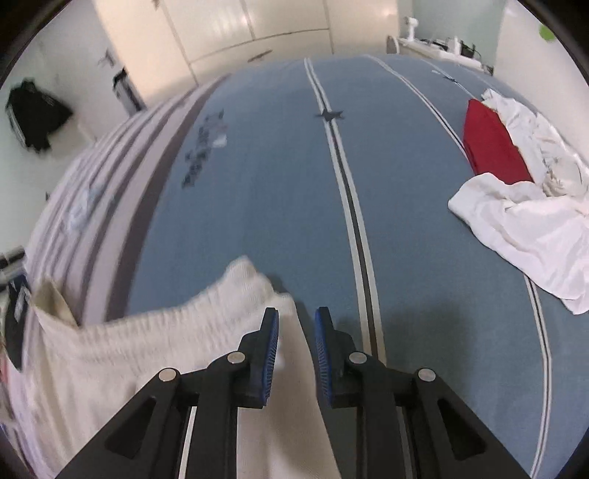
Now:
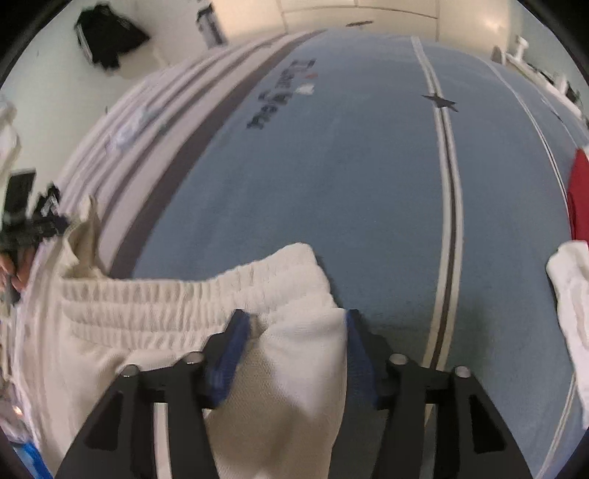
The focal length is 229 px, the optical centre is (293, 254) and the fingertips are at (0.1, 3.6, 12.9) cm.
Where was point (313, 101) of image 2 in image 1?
[229, 149]
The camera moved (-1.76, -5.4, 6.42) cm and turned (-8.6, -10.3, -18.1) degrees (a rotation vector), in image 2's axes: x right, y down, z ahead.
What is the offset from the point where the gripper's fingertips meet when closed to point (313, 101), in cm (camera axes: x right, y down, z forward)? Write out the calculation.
In image 1: (229, 149)
Lens distortion: too large to triangulate
Depth: about 19.4 cm
Right of the camera: about 2.0 cm
Down from the camera: about -15.6 cm
From the fingertips = (right, down, depth) - fingertips = (2.0, -15.6, 19.4) - (0.1, 3.6, 12.9) = (1.9, -19.2, 6.5) cm
Between the fingers? no
